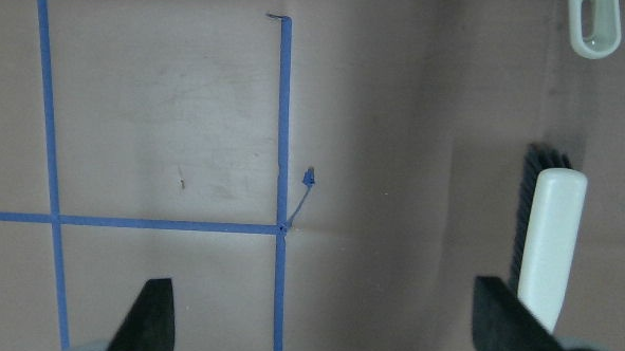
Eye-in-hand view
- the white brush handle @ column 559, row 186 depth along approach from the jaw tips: 23.9 centimetres.
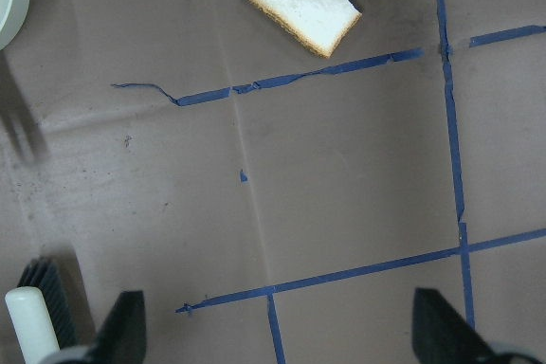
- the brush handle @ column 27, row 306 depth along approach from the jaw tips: 27.5 centimetres.
